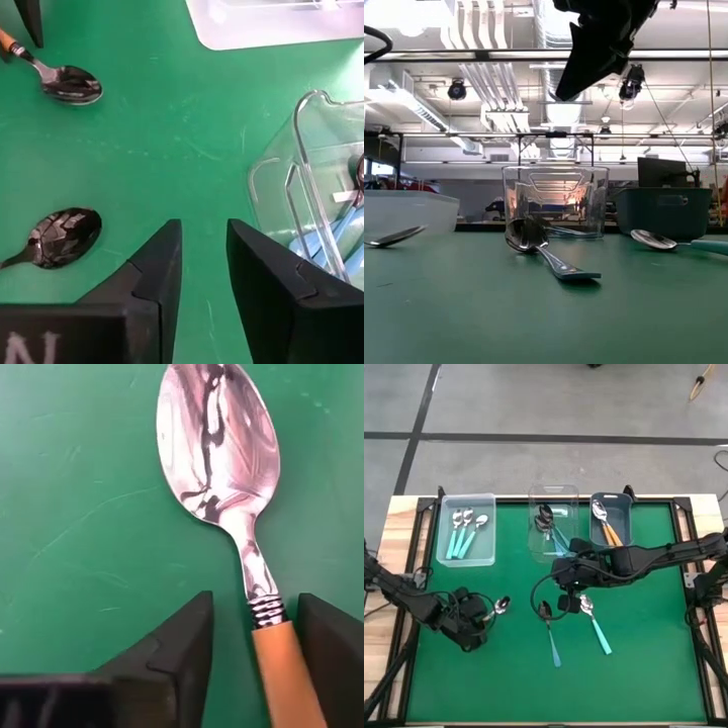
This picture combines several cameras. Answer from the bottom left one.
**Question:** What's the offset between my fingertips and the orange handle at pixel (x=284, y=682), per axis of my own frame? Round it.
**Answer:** 0 inches to the right, 0 inches down and 1 inch back

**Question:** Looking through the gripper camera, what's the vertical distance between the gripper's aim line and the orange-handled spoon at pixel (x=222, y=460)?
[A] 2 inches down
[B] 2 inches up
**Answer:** [B] 2 inches up

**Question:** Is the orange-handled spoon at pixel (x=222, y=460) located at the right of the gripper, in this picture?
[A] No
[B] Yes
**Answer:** [A] No

